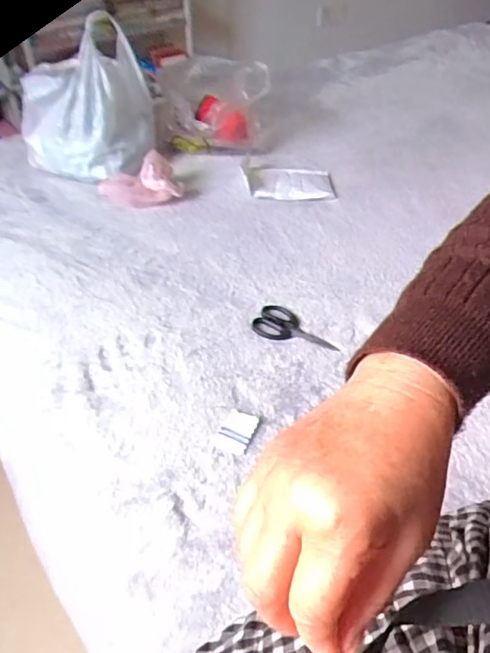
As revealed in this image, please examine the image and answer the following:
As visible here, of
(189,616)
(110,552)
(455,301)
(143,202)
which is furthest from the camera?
(143,202)

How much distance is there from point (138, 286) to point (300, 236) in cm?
28.5

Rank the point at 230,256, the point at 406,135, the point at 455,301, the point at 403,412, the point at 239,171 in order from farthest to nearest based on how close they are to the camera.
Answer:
the point at 406,135
the point at 239,171
the point at 230,256
the point at 455,301
the point at 403,412

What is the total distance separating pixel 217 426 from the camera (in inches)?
21.71

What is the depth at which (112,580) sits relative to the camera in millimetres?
441

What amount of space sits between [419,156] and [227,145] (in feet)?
1.300

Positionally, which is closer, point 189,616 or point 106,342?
point 189,616

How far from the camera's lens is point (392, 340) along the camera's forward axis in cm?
25.2

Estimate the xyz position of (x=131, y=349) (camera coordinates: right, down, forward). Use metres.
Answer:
(-0.141, 0.029, 0.631)

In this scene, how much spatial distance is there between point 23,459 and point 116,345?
16.9 centimetres

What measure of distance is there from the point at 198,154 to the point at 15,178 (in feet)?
1.182

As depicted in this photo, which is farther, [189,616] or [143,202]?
[143,202]

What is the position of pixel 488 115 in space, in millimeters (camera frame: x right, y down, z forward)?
(579, -501, 1206)

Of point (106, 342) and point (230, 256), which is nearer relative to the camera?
point (106, 342)

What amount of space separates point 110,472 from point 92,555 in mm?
76

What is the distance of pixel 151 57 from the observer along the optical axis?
2.582m

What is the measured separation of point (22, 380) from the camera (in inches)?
23.31

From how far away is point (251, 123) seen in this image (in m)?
1.058

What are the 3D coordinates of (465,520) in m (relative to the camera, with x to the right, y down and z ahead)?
(0.163, 0.144, 0.376)

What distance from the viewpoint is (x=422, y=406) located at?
8.96 inches

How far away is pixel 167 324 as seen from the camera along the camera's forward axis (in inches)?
26.41

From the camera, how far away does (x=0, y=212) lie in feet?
2.838

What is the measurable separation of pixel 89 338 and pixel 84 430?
14.3cm
